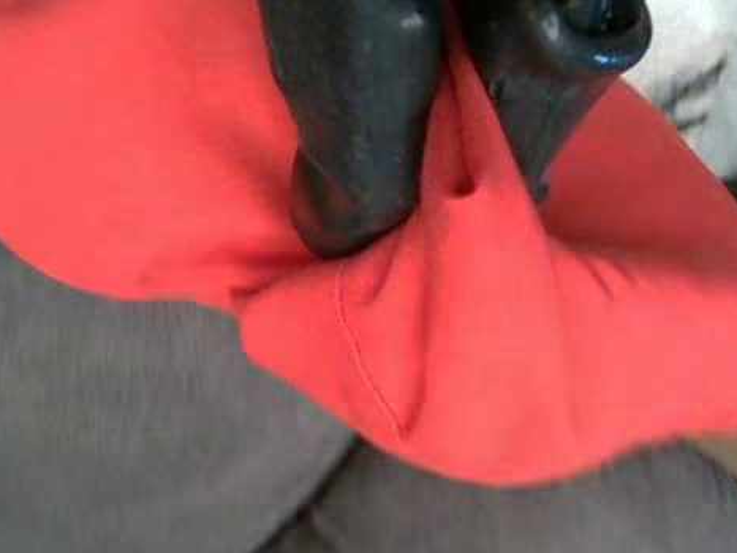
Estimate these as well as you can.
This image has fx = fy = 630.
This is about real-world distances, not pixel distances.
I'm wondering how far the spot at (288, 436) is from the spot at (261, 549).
~10.8 cm
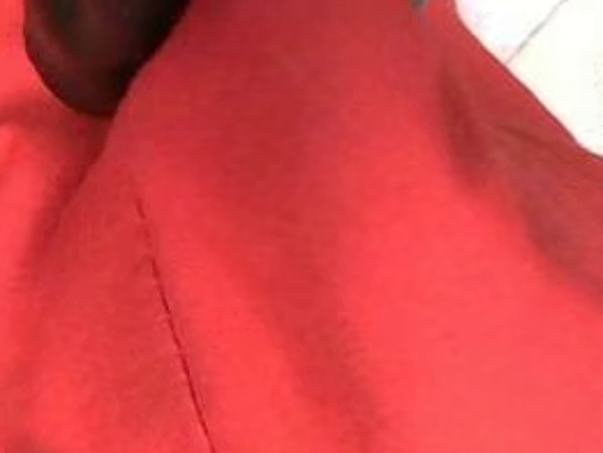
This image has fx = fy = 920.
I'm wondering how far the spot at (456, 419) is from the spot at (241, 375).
~1.6 cm
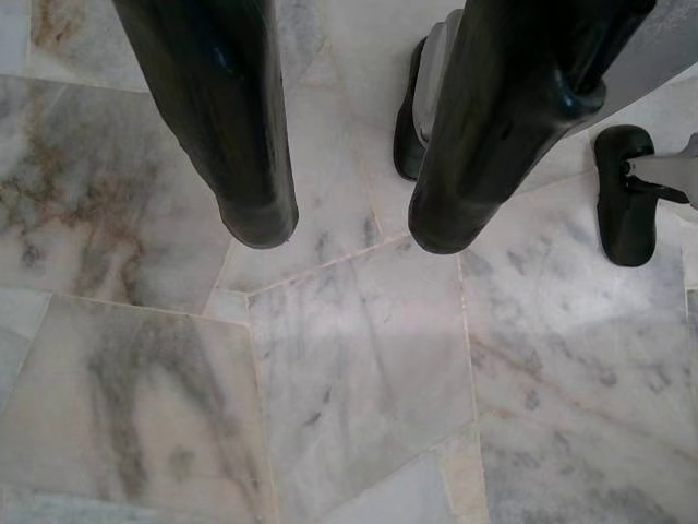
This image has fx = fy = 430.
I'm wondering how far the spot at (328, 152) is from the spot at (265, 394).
~36.2 cm
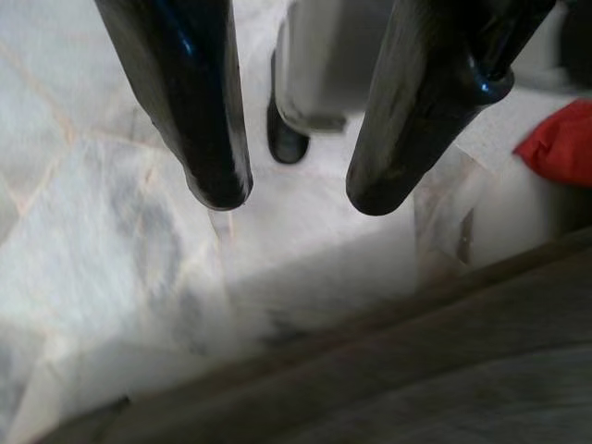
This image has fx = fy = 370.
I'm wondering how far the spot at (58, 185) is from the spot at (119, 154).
~10.6 cm
